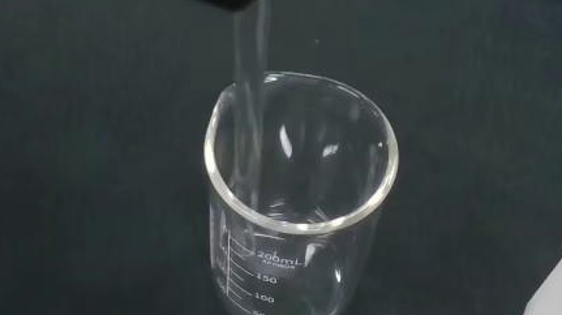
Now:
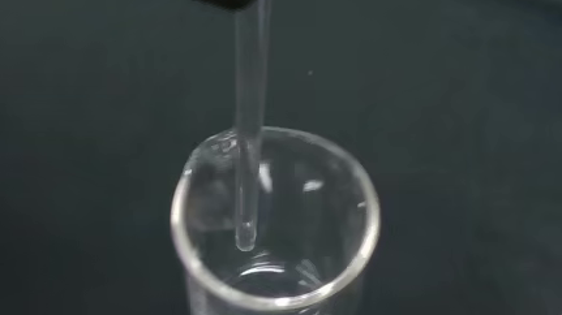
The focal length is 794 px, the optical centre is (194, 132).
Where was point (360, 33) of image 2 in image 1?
[365, 4]
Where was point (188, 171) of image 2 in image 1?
[217, 110]
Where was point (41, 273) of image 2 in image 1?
[60, 222]
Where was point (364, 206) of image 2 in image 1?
[384, 145]
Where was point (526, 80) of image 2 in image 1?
[523, 50]
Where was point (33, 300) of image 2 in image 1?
[53, 246]
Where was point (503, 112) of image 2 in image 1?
[503, 79]
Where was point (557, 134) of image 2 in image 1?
[553, 100]
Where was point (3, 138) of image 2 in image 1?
[20, 96]
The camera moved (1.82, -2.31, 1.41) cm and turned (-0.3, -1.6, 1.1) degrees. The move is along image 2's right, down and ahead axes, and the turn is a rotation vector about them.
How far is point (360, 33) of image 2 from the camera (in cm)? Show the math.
Match in image 1: (365, 4)
Lens distortion: small
With the camera's turn undone = (365, 4) rotated by (0.3, 1.6, -1.1) degrees = (386, -5)
Disparity in y = -5 - 33 = -38 px
Pixels from centre = -5 - 132 = -137 px
Depth = (focal length × move down - pixels from centre × move ahead) / disparity = (794 × (-2.31) - (-137) × 1.41) / (-38) = (-1834.14 - (-193.17)) / (-38) = -1640.97 / (-38) = 43.2 cm
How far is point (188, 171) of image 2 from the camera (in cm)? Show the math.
Match in image 1: (217, 110)
Lens distortion: small
With the camera's turn undone = (217, 110) rotated by (0.3, 1.6, -1.1) degrees = (239, 105)
Disparity in y = 105 - 171 = -66 px
Pixels from centre = 105 - 132 = -27 px
Depth = (focal length × move down - pixels from centre × move ahead) / disparity = (794 × (-2.31) - (-27) × 1.41) / (-66) = (-1834.14 - (-38.07)) / (-66) = -1796.07 / (-66) = 27.2 cm
